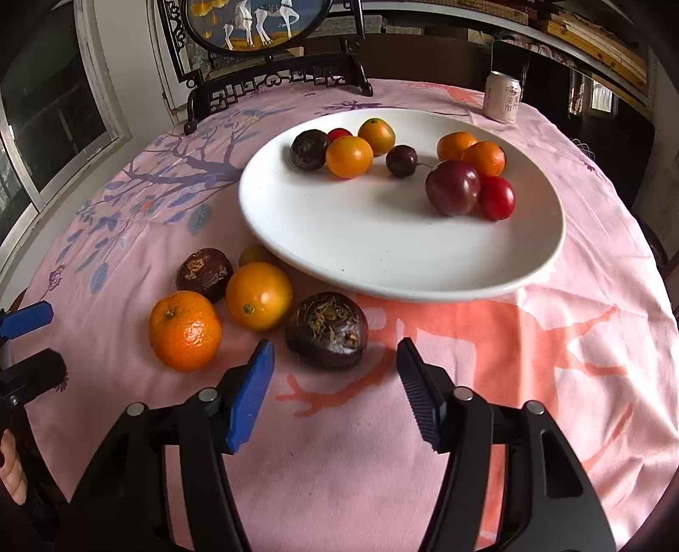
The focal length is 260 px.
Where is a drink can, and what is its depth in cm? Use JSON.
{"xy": [503, 88], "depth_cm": 27.2}
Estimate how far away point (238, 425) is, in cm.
6.8
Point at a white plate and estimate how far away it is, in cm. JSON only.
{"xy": [371, 234], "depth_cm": 16.8}
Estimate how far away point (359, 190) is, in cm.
19.7
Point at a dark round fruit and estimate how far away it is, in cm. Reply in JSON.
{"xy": [326, 330], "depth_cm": 11.2}
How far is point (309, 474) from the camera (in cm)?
9.2
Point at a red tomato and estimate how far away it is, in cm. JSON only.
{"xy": [496, 196], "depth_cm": 15.2}
